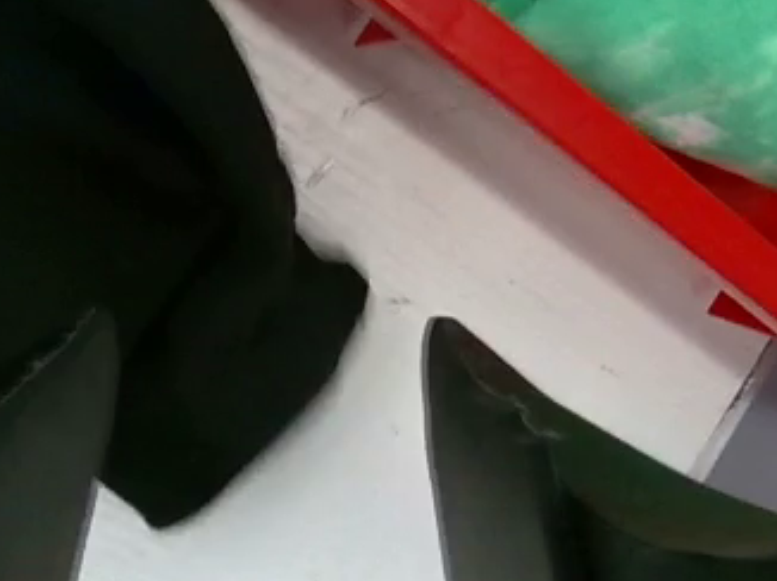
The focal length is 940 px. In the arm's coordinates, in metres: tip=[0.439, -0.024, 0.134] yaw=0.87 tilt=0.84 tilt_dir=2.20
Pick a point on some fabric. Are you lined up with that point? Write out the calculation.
Fabric: at (44, 132)
Going straight down, the gripper lands at: (184, 268)
Gap right in the picture ≈ -0.035 m
Gap up in the picture ≈ 0.035 m
Picture right, in the arm's axes = (cos(yaw), sin(yaw)) = (cos(0.87), sin(0.87)) = (0.645, 0.764)
Picture up, in the arm's axes = (-sin(yaw), cos(yaw)) = (-0.764, 0.645)
Move = gap right × picture right + gap up × picture up = -0.035 × (0.645, 0.764) + 0.035 × (-0.764, 0.645) = (-0.049, -0.004) m
New position = tip + move = (0.439, -0.024) + (-0.049, -0.004) = (0.390, -0.028) m
Distance to move = √((-0.049)² + (-0.004)²) = 0.049 m
Lined up (within 0.02 m)? 0.049 ≥ 0.02, so no
